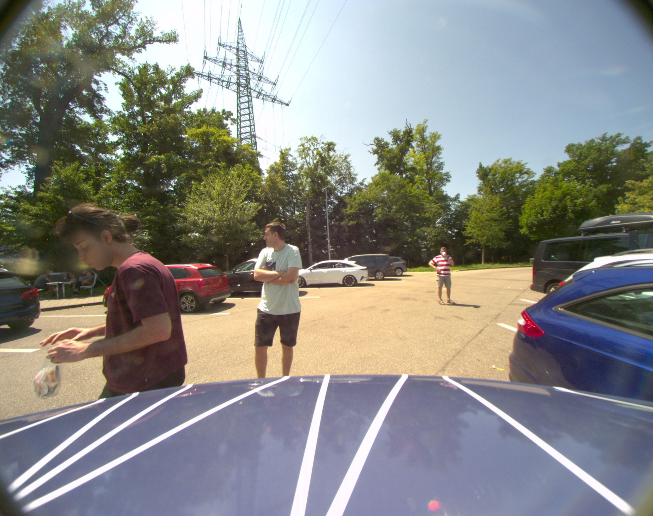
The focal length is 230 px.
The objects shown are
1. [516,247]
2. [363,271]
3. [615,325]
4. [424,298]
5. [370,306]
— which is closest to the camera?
[615,325]

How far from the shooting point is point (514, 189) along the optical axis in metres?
38.3

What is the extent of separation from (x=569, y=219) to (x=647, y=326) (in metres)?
31.9

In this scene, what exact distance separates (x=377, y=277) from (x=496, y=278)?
767cm

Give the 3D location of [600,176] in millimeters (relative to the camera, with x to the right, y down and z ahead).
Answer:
(53757, -16417, 45187)

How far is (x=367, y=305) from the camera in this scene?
25.7 ft

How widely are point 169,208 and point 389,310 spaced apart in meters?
21.8

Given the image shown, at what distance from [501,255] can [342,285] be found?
119 ft

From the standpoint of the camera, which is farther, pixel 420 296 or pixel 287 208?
pixel 287 208

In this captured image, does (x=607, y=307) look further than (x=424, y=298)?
No

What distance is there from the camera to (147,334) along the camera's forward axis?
42.4 inches

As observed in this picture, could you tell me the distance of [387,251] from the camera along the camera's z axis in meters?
30.4

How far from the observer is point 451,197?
3938cm

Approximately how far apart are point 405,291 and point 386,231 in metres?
18.3

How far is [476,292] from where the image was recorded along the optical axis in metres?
9.75

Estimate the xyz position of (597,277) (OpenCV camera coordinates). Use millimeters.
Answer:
(4057, 260, 3450)

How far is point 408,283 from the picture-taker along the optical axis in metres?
13.8

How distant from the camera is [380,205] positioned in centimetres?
3069

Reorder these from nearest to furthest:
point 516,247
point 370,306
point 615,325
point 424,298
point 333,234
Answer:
point 615,325
point 370,306
point 424,298
point 333,234
point 516,247

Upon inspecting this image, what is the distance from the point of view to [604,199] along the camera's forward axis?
43.8m

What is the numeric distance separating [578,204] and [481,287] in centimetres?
2213

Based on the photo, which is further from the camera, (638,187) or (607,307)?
(638,187)

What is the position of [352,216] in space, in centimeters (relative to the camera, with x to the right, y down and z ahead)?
(280, -514, 2661)
